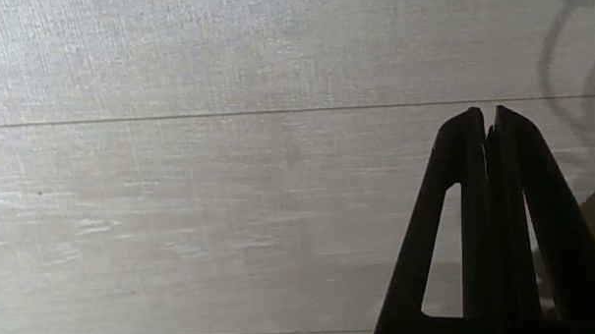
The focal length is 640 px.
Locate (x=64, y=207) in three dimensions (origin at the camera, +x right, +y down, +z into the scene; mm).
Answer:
(-174, 31, 539)

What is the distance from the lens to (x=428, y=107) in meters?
0.44

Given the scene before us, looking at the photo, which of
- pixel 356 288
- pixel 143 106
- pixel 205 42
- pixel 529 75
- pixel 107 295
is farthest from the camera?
pixel 107 295

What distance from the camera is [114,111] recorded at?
49.2 cm

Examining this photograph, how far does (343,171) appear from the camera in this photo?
1.558 ft

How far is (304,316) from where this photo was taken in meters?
0.54

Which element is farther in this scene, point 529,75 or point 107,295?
point 107,295

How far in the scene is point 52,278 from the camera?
0.57m

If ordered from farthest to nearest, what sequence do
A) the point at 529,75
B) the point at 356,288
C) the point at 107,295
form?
the point at 107,295 → the point at 356,288 → the point at 529,75

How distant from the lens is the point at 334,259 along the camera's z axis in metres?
0.51

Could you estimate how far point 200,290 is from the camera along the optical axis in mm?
549

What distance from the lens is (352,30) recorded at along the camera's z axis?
42.9cm

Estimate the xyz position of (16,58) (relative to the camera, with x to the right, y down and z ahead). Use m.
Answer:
(-0.189, -0.076, 0.489)

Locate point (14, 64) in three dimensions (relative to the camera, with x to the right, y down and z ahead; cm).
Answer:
(-19.1, -7.2, 49.1)

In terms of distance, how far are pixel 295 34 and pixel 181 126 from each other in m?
0.11

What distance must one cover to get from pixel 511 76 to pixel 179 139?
0.795 feet

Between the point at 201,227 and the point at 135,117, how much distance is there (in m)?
0.10

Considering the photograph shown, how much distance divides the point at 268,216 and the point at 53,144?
16.4 cm

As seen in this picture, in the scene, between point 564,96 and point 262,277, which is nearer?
point 564,96

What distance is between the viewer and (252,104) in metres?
0.47

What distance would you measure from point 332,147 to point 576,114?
17.5 centimetres

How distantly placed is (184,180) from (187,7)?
13.0 centimetres

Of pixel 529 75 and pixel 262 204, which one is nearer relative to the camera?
pixel 529 75
